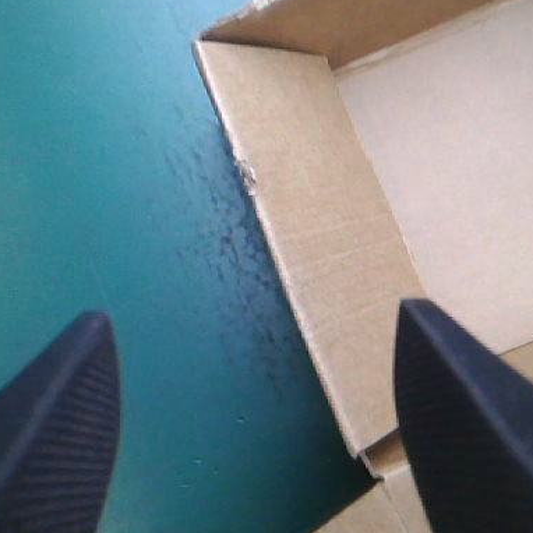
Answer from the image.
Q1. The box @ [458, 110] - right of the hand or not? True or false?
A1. True

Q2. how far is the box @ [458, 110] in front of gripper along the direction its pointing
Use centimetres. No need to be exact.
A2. 27

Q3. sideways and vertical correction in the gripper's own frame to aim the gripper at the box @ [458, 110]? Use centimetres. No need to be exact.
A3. right 12, down 3

